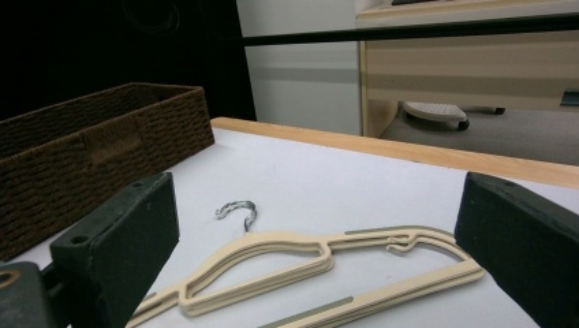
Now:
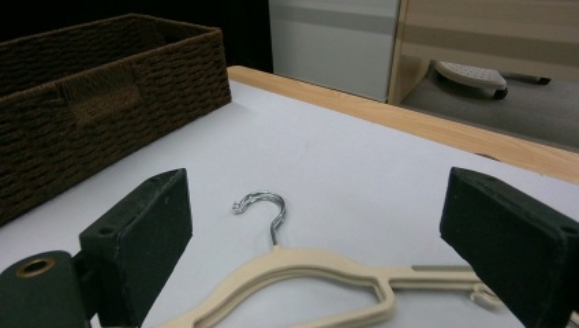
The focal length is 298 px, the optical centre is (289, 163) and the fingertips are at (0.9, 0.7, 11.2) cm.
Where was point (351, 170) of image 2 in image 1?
[308, 180]
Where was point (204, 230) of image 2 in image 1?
[193, 232]
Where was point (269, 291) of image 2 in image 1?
[243, 263]
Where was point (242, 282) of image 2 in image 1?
[222, 256]
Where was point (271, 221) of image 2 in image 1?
[244, 219]
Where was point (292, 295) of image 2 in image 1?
[260, 263]
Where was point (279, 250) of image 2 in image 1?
[249, 235]
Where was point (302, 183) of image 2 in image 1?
[270, 193]
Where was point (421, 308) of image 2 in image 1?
[351, 259]
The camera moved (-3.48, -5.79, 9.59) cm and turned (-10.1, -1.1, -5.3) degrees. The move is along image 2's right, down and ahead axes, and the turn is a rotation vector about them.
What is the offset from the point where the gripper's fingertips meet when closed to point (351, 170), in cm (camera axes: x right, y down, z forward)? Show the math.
Match in image 1: (308, 180)
Lens distortion: small
Without the rotation = (308, 180) rotated by (10.1, 1.1, 5.3) degrees = (315, 129)
Parallax in y = 129 − 170 = -41 px
Pixels from centre = 129 − 163 = -34 px
Depth = (focal length × move down − pixels from centre × move ahead) / parallax = (298 × (-5.79) − (-34) × 9.59) / (-41) = (-1725.42 − (-326.06)) / (-41) = -1399.36 / (-41) = 34.1 cm
Right of the camera = (x − centre x) × depth / focal length = (351 − 289) × 34.1 / 298 = 7.1 cm
Down from the camera = (y − centre y) × depth / focal length = (170 − 163) × 34.1 / 298 = 0.8 cm
From the fingertips = (right, down, depth) − fingertips = (7.1, 0.8, 34.1) − (0.9, 0.7, 11.2) = (6.2, 0.1, 22.9) cm
If I closed now, would that point be between the fingertips? no
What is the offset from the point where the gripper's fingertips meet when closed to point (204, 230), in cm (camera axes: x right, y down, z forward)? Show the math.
Match in image 1: (193, 232)
Lens distortion: small
Without the rotation = (193, 232) rotated by (10.1, 1.1, 5.3) degrees = (198, 170)
Parallax in y = 170 − 230 = -60 px
Pixels from centre = 170 − 163 = 7 px
Depth = (focal length × move down − pixels from centre × move ahead) / parallax = (298 × (-5.79) − 7 × 9.59) / (-60) = (-1725.42 − 67.13) / (-60) = -1792.55 / (-60) = 29.9 cm
Right of the camera = (x − centre x) × depth / focal length = (204 − 289) × 29.9 / 298 = -8.5 cm
Down from the camera = (y − centre y) × depth / focal length = (230 − 163) × 29.9 / 298 = 6.7 cm
From the fingertips = (right, down, depth) − fingertips = (-8.5, 6.7, 29.9) − (0.9, 0.7, 11.2) = (-9.4, 6.0, 18.7) cm
If I closed now, would that point be between the fingertips? no
